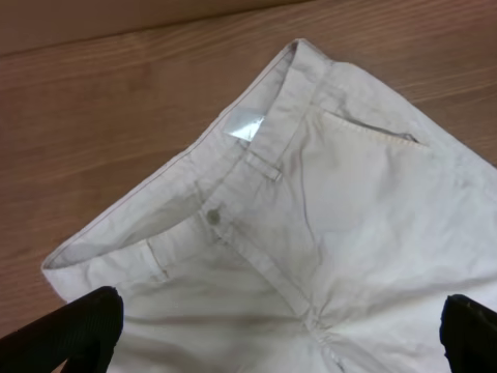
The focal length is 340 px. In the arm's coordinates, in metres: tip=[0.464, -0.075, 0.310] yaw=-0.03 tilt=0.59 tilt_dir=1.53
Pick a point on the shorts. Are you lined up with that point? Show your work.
Shorts: at (286, 252)
Where the gripper would land: (280, 248)
Error right in the image ≈ 0.008 m
Error up in the image ≈ -0.004 m
Image right, in the arm's axes = (cos(yaw), sin(yaw)) = (cos(-0.03), sin(-0.03)) = (1.000, -0.030)
Image up, in the arm's axes = (-sin(yaw), cos(yaw)) = (0.030, 1.000)
Move = error right × image right + error up × image up = 0.008 × (1.000, -0.030) + (-0.004) × (0.030, 1.000) = (0.008, -0.004) m
Goal = tip + move = (0.464, -0.075) + (0.008, -0.004) = (0.472, -0.079) m
Distance to move = √(0.008² + (-0.004)²) = 0.009 m
Lined up (within 0.02 m)? 0.009 < 0.02, so yes
